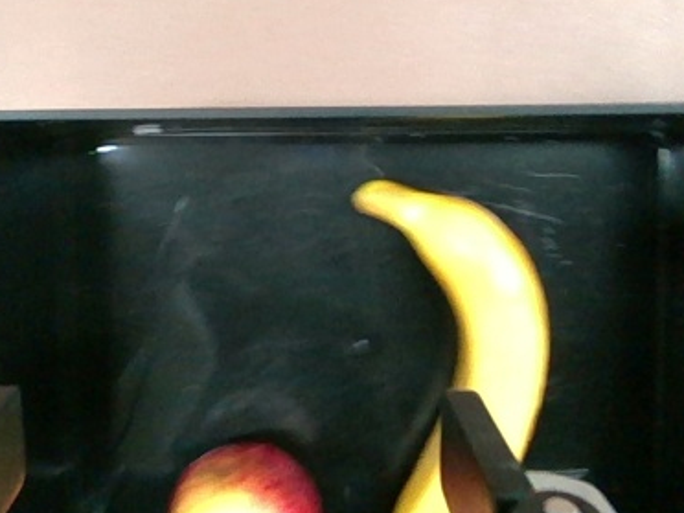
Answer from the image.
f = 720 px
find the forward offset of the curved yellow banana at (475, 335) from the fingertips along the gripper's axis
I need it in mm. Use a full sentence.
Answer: Counting only the direction the gripper points, the curved yellow banana at (475, 335) is ahead of the jaw tips by 156 millimeters.
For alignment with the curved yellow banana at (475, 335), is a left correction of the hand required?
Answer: No.
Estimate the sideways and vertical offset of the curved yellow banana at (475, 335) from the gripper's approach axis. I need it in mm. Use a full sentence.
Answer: The alignment correction needed for the curved yellow banana at (475, 335) in the tool frame is 100 millimeters right and 32 millimeters down.
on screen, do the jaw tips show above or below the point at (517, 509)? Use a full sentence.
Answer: In the image, the jaw tips are above the point at (517, 509).
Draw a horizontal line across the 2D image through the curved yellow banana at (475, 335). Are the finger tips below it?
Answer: Yes.
